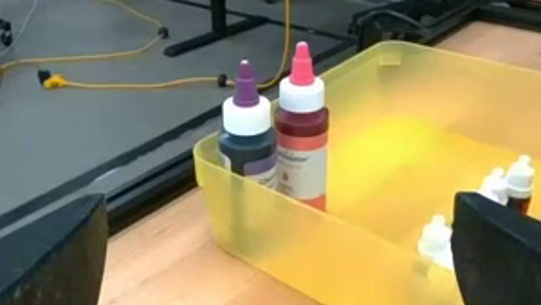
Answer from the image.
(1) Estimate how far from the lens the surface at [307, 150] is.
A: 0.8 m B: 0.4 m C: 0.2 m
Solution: B
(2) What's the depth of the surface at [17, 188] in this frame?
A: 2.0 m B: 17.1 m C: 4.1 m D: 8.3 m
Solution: A
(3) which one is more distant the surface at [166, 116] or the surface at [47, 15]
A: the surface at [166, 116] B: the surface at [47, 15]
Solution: B
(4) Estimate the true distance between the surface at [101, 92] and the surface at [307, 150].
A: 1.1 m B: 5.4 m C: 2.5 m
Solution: C
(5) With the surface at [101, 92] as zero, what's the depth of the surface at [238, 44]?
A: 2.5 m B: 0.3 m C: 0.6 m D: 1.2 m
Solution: C
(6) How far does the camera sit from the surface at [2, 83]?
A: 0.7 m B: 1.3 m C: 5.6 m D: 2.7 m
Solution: D
